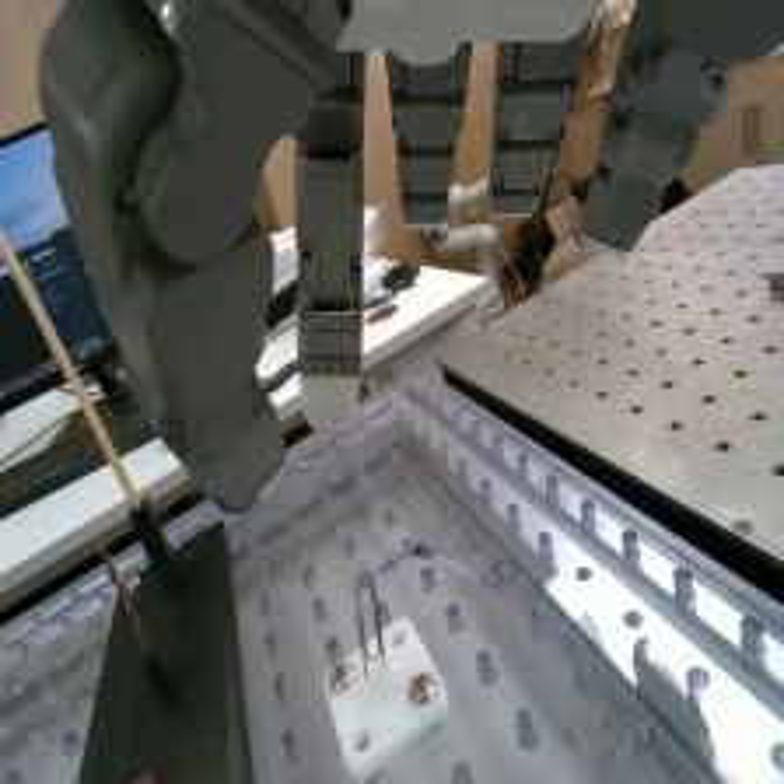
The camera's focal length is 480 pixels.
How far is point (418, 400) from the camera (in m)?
0.366
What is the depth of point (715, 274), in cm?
35.2
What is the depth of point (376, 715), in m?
0.170
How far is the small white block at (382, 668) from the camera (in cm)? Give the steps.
Physical size: about 4.1 cm
Opposite edges: (326, 697), (426, 647)
Apparent size = sqrt((426 - 326)^2 + (697 - 647)^2) = 112 px
Distance from the camera = focal length * physical size / apparent size = 480 * 4.1 / 112 = 17.6 cm
